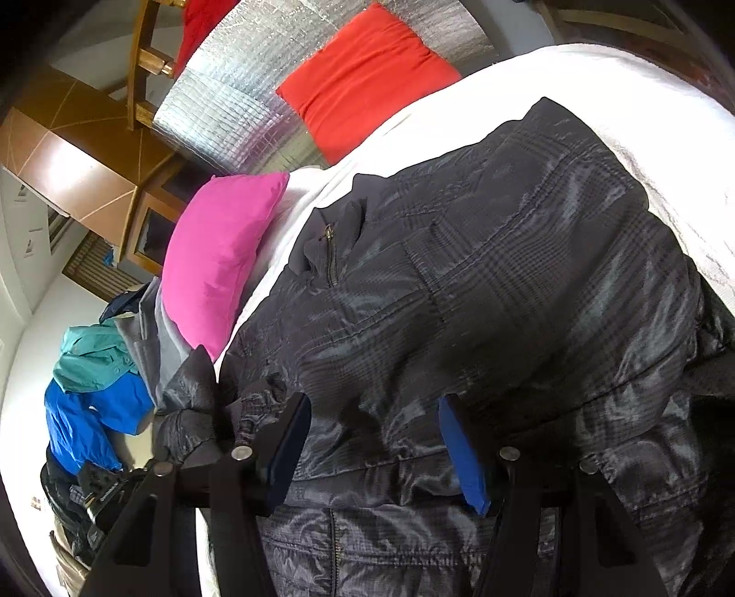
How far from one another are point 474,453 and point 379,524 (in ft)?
0.343

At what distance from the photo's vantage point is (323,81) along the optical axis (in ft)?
1.814

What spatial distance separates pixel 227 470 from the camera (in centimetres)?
6.6

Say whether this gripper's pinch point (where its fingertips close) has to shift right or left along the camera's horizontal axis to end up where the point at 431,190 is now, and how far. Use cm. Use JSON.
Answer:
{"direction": "right", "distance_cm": 5.3}

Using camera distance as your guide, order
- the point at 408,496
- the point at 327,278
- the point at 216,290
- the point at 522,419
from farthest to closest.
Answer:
the point at 216,290 > the point at 327,278 > the point at 408,496 > the point at 522,419

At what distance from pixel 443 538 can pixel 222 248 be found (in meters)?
0.520

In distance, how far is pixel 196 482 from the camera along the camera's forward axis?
63 millimetres

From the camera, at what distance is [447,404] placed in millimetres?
104

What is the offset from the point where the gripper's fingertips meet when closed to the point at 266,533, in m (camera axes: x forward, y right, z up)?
(0.066, -0.099, -0.159)

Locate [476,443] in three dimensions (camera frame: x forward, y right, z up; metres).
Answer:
(0.079, 0.033, -0.038)

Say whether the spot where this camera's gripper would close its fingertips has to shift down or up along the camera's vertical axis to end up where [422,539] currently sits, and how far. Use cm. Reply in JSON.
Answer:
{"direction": "down", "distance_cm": 7.8}

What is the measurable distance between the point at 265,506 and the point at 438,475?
95mm

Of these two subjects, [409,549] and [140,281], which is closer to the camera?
[409,549]

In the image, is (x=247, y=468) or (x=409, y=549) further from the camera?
(x=409, y=549)

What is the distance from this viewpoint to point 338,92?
546 millimetres

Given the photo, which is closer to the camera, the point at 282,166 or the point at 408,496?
the point at 408,496

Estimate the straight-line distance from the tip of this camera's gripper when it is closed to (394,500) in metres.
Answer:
0.065

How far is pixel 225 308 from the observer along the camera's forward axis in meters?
0.487

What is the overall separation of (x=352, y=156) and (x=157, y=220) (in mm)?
804

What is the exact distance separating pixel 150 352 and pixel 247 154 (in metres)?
0.756

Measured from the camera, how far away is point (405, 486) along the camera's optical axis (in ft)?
0.449

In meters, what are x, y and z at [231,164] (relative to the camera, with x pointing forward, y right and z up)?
(0.850, -0.531, 0.599)

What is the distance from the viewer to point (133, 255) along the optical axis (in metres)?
0.880

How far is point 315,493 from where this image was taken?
174 millimetres

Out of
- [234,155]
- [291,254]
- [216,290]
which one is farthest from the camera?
[234,155]

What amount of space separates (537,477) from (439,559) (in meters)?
0.090

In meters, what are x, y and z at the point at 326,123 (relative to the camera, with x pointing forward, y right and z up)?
(0.595, -0.119, 0.518)
